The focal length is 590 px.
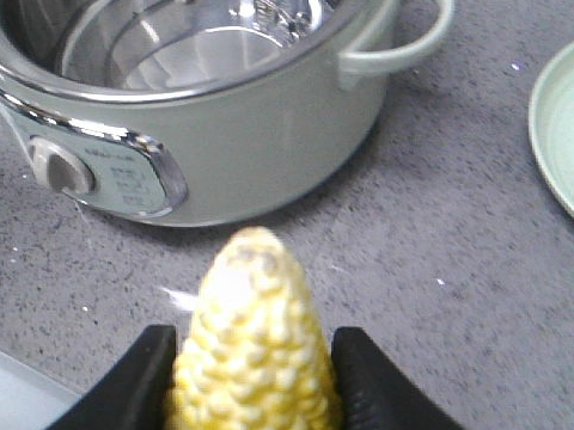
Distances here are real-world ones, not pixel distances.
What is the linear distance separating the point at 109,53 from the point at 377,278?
0.254 m

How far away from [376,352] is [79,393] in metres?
0.280

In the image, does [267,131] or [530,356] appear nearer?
[267,131]

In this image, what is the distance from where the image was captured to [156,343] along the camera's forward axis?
0.104 meters

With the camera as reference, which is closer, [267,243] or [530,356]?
[267,243]

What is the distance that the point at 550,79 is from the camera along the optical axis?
39.4cm

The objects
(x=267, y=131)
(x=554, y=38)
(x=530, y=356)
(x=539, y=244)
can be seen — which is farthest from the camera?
(x=554, y=38)

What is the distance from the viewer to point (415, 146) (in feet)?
1.308

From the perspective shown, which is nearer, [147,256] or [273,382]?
[273,382]

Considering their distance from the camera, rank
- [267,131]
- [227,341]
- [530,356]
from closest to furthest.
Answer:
[227,341] < [267,131] < [530,356]

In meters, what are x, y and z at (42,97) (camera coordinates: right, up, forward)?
(-0.118, 0.057, 0.279)

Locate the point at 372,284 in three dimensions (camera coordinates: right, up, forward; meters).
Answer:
(0.050, -0.041, 0.351)

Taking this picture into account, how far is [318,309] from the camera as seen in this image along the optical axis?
346mm

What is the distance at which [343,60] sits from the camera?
0.288m

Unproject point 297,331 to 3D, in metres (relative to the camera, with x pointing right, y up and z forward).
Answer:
(0.001, -0.018, 0.089)

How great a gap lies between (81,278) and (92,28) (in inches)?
7.23

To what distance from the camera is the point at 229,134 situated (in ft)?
0.942

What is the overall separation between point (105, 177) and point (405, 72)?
234mm

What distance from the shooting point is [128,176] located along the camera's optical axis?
11.92 inches

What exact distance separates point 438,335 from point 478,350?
0.073ft

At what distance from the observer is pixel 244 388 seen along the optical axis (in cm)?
8.7

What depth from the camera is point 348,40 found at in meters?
0.286

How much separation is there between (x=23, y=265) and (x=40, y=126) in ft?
0.432
